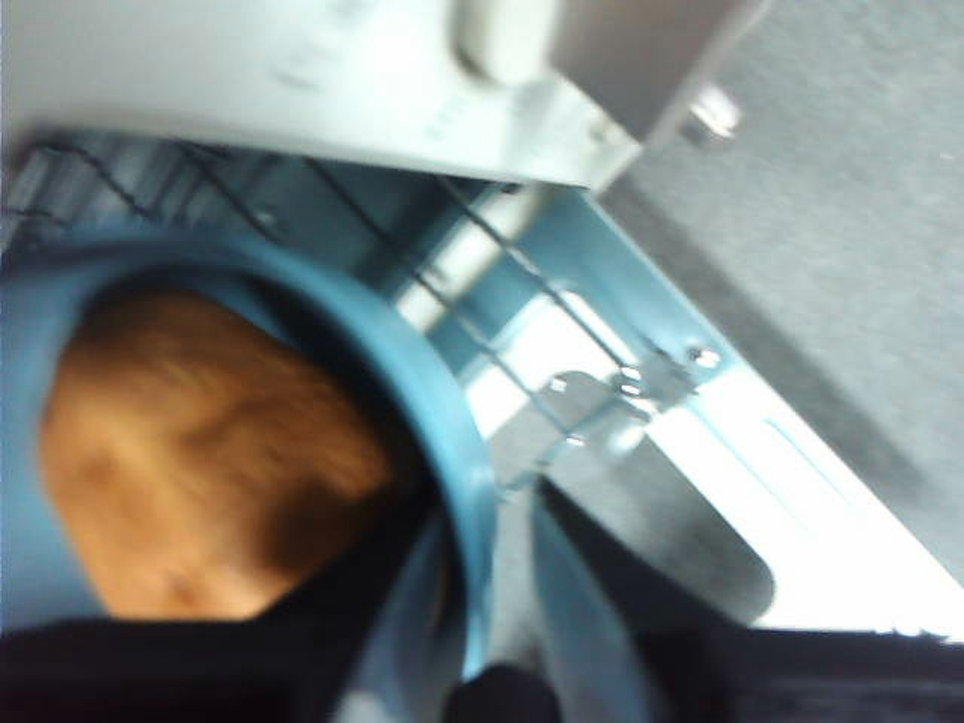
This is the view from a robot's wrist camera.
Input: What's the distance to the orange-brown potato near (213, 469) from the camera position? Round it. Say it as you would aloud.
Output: Twelve centimetres
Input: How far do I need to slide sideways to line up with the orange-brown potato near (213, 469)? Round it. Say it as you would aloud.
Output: Five centimetres to the left
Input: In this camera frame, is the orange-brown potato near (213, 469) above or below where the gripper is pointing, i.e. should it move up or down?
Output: Up
